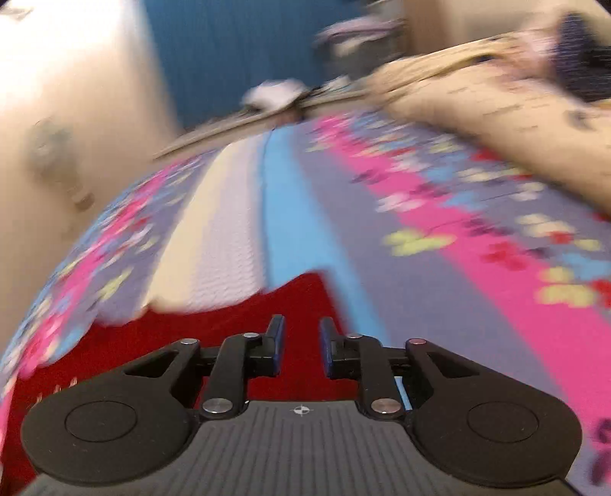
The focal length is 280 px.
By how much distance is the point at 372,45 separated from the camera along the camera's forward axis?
1.53 metres

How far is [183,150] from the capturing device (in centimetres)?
168.6

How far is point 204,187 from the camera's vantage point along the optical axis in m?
0.74

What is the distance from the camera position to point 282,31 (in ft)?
5.95

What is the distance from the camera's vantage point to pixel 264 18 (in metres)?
1.73

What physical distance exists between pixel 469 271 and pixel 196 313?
0.31m

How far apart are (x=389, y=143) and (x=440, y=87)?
0.24 metres

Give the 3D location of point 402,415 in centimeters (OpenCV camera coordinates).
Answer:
(2.2, 3.6, 5.4)

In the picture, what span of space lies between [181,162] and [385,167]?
97.2cm

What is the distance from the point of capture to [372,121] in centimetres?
99.1

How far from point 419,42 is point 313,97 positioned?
89.5cm

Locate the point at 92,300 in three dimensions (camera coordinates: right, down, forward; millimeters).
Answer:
(-373, 79, 406)

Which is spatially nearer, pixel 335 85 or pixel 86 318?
pixel 86 318

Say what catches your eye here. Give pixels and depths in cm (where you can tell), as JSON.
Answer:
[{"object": "fan", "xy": [54, 149]}, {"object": "cream star-print quilt", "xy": [495, 110], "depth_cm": 46.7}]

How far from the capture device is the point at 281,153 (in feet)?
2.74

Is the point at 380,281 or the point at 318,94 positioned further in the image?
the point at 318,94

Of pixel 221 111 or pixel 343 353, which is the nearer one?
pixel 343 353

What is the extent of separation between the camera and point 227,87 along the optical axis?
6.613 feet
